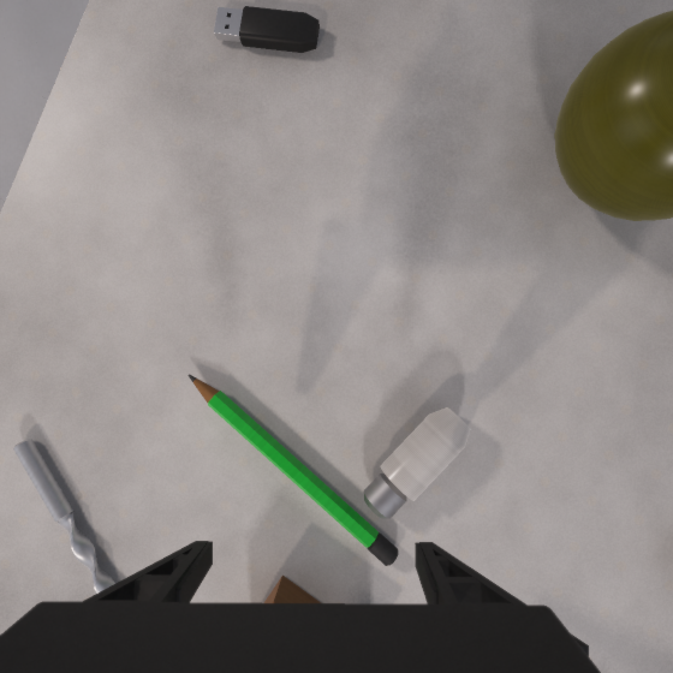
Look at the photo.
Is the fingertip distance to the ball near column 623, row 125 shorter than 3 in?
No
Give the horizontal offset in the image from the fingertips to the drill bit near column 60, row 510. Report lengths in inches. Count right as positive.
-4
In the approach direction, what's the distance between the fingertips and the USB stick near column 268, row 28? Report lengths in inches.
2
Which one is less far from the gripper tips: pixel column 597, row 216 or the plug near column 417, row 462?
plug near column 417, row 462
